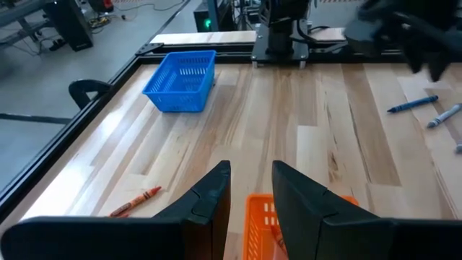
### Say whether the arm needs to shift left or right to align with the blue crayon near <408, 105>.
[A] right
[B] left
A

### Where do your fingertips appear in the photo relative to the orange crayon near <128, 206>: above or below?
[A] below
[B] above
B

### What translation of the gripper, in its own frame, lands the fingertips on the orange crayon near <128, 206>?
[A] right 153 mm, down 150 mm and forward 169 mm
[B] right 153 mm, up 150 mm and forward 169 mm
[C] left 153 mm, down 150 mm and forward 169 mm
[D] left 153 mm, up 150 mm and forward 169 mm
C

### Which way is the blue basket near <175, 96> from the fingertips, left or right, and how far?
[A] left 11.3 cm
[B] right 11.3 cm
A

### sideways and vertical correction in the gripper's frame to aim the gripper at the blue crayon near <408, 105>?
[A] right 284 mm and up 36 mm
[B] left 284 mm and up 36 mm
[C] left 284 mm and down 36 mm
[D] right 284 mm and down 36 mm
D

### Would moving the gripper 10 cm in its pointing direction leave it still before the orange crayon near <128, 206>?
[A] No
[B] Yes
B

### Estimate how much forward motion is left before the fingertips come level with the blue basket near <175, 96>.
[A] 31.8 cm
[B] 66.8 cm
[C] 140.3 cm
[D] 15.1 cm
A

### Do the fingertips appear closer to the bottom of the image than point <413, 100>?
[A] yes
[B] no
A

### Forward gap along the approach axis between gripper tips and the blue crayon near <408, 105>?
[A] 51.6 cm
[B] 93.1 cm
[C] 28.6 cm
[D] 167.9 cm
C

